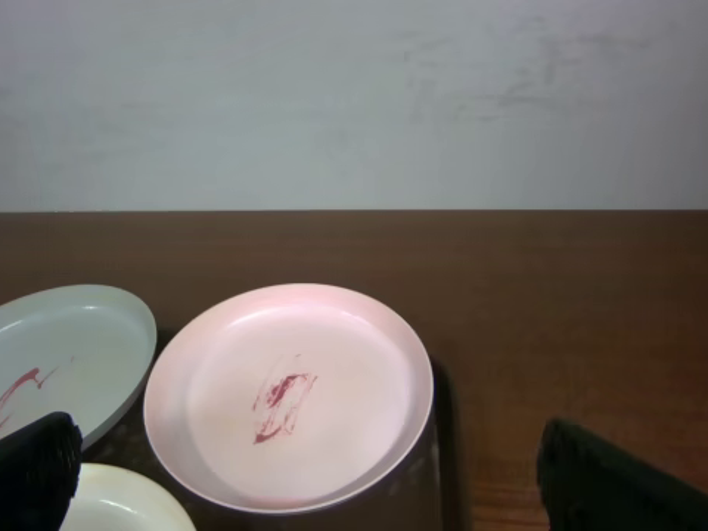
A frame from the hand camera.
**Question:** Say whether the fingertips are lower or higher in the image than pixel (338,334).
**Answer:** Lower

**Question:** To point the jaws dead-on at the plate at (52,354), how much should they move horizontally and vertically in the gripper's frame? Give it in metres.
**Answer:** Left by 0.206m, then down by 0.155m

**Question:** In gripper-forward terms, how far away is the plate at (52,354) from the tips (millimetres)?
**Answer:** About 245mm

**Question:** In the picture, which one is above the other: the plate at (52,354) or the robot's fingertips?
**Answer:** The plate at (52,354)

